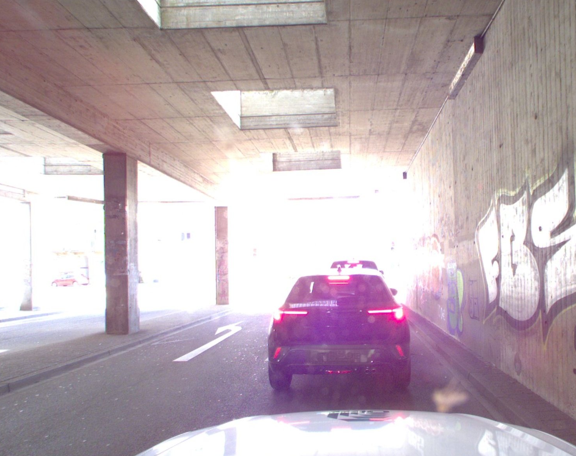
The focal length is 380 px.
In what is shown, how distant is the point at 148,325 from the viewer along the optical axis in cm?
1052

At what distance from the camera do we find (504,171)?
4.67m

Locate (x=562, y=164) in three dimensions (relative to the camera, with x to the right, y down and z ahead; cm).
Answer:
(261, -61, 328)

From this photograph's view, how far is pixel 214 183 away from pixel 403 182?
23.3 ft

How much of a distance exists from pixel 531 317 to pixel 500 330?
919 mm

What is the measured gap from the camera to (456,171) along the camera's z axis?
6920 millimetres

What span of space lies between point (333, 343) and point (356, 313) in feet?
1.46

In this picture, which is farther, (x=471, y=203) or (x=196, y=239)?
(x=196, y=239)

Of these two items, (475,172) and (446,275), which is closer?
(475,172)

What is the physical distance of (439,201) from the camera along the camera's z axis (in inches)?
325

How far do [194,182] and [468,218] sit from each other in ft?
30.7

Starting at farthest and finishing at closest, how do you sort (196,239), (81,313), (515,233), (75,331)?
1. (196,239)
2. (81,313)
3. (75,331)
4. (515,233)

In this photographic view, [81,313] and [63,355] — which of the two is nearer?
[63,355]

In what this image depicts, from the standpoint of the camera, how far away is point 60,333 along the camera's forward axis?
10581 mm

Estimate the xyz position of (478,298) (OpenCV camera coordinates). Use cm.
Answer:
(306, 109, 553)

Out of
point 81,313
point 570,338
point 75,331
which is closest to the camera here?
point 570,338

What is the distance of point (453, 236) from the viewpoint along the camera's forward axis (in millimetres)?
7018

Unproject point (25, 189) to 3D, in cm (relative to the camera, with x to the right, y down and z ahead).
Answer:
(-1012, -139, 1739)

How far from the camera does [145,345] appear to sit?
26.5 ft

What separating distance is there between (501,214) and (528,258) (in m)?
0.93

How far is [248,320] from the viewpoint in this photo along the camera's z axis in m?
11.5

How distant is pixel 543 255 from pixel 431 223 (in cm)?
556

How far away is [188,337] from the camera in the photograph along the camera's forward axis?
8.89 metres
